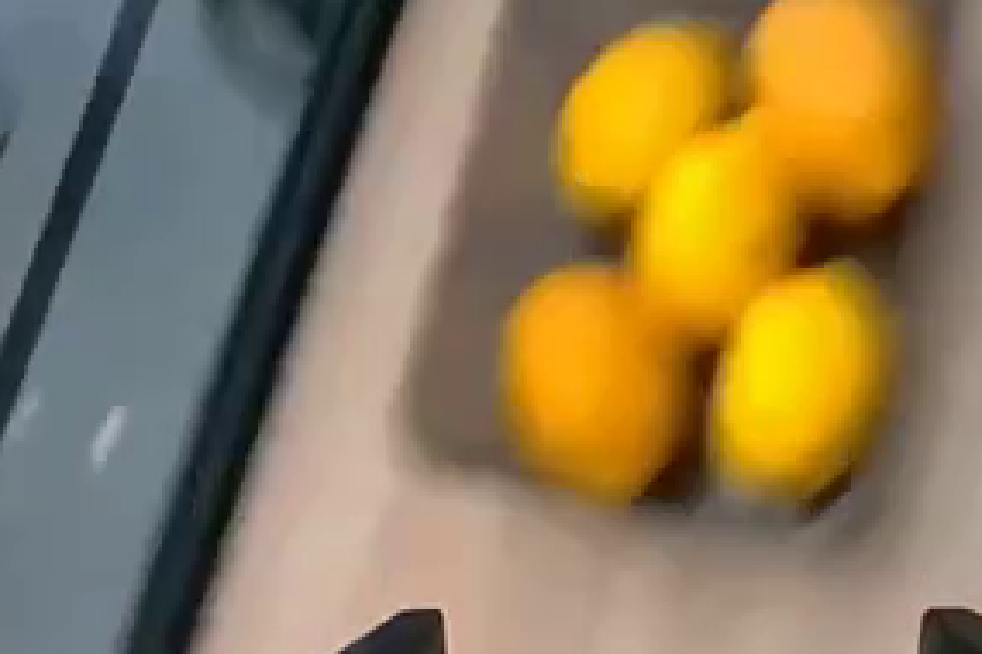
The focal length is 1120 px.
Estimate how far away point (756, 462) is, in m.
0.330
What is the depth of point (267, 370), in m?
0.445
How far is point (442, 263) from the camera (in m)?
0.344
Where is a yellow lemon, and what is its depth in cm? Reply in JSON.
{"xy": [649, 98], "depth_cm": 35.8}
